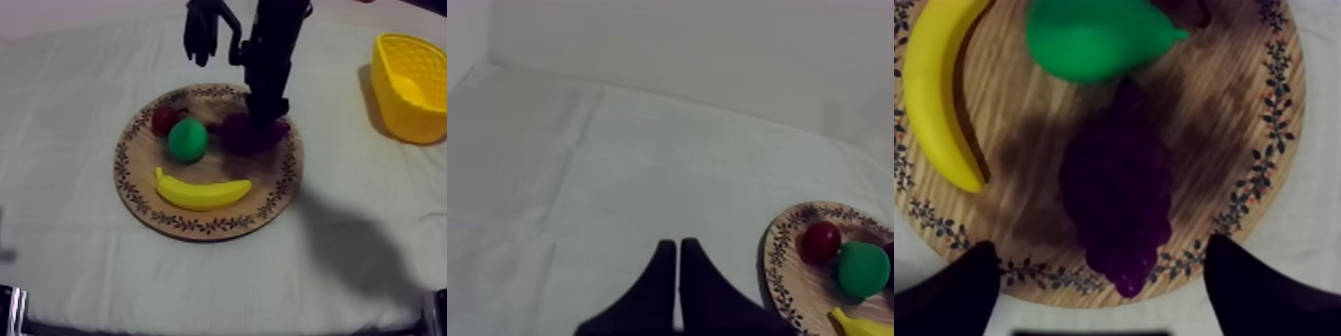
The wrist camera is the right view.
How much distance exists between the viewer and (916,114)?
174 mm

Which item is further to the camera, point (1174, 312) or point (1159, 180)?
point (1174, 312)

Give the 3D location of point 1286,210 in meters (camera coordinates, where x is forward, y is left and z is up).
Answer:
(0.237, -0.126, -0.032)

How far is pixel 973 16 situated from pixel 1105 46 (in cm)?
9.0

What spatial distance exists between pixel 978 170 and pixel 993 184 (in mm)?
16

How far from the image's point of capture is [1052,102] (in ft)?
0.693

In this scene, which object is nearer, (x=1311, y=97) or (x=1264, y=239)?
(x=1311, y=97)

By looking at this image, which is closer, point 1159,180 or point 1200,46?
point 1159,180

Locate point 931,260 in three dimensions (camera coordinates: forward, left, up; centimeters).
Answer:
(23.1, 14.1, -7.0)

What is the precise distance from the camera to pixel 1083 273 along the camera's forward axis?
0.749 ft

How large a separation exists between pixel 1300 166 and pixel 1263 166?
0.124 feet

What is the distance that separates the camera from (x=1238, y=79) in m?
0.211

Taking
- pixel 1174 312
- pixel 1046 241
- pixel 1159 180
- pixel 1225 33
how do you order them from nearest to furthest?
pixel 1159 180
pixel 1225 33
pixel 1046 241
pixel 1174 312

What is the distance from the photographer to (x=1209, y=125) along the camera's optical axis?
0.218 metres

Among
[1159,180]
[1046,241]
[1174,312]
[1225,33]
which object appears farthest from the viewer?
[1174,312]

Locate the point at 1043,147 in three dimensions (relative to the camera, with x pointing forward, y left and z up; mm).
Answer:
(217, 47, 13)

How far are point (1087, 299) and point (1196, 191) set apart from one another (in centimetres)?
10.6

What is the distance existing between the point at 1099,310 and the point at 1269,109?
0.189 meters

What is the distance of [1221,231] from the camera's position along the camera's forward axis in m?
0.227

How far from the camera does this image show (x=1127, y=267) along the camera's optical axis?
0.637 ft

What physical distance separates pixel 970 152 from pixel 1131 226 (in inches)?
4.23

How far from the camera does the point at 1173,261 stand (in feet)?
0.753

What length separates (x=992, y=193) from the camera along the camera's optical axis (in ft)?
0.720
